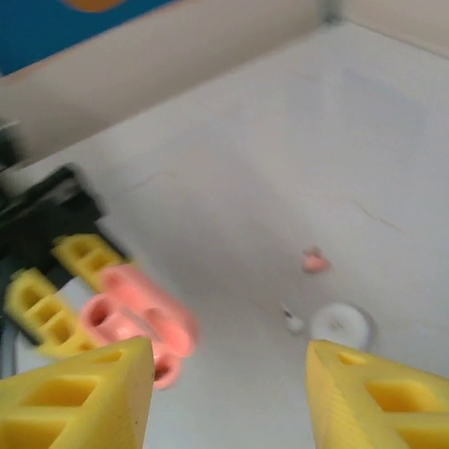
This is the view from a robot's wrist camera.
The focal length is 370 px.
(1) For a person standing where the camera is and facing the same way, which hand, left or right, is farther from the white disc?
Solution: Left
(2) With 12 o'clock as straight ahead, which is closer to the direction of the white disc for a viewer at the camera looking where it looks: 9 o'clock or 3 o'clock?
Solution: 3 o'clock
